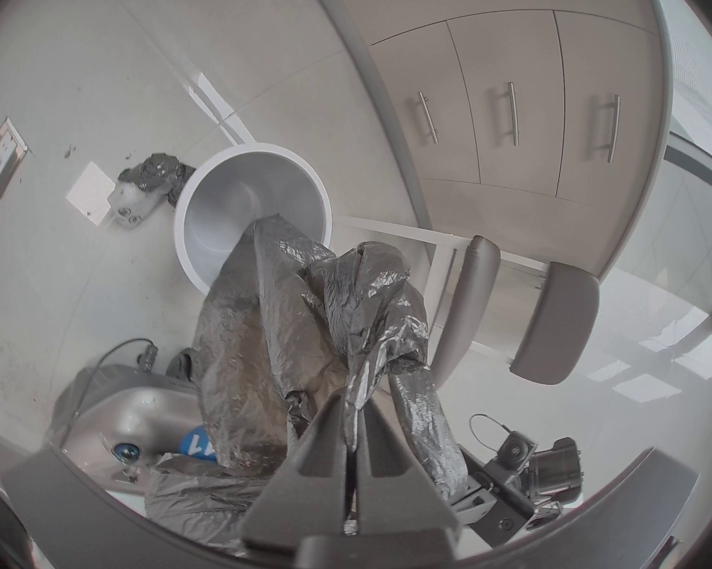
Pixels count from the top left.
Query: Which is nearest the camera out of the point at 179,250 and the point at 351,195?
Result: point at 179,250
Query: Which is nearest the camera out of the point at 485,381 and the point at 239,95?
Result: point at 239,95
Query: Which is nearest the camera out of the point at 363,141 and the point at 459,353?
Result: point at 459,353
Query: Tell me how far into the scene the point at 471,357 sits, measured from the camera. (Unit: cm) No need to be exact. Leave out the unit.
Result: 102
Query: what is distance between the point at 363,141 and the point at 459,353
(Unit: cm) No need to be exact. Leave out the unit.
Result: 68
